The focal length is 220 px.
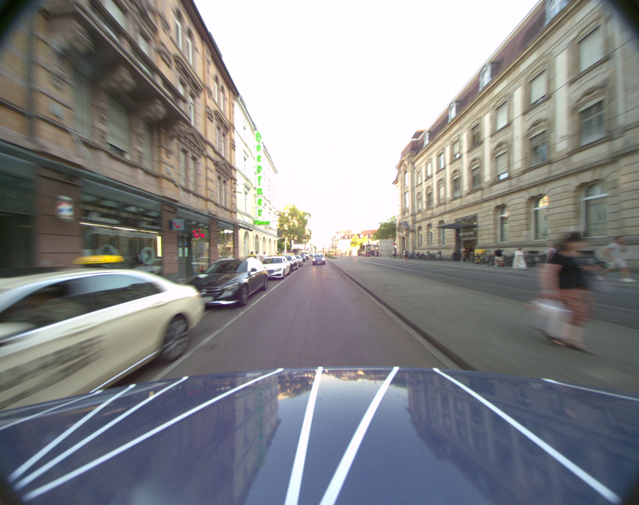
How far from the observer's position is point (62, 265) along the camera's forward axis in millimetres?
6122

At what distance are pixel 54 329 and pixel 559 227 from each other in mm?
23653

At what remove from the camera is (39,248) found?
18.4 ft

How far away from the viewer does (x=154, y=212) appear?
960 cm

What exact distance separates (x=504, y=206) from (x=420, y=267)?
33.7 feet

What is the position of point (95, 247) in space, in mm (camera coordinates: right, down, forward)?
(-9866, -334, 9835)

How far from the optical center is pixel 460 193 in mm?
26993

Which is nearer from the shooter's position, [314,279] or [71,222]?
[71,222]

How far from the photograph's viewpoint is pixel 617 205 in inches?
497

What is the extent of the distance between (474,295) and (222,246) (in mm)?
17349

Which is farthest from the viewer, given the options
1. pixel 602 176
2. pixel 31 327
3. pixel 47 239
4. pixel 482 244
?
pixel 482 244

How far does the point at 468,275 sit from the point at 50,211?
1764 centimetres

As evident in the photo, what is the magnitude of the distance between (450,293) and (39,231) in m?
11.6

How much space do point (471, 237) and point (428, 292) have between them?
878 inches

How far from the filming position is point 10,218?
5.11 meters

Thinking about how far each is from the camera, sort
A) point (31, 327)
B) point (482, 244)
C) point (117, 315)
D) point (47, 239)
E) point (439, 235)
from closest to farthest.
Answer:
point (31, 327), point (117, 315), point (47, 239), point (482, 244), point (439, 235)

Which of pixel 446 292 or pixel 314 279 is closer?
pixel 446 292

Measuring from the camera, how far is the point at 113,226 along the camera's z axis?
768 cm

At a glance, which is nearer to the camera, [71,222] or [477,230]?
[71,222]

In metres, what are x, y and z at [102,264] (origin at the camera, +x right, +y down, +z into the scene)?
(-7.08, 0.32, 7.28)

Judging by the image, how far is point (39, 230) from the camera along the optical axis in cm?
562

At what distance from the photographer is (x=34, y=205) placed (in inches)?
218

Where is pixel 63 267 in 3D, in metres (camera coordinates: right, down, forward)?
(-7.01, 0.34, 6.11)
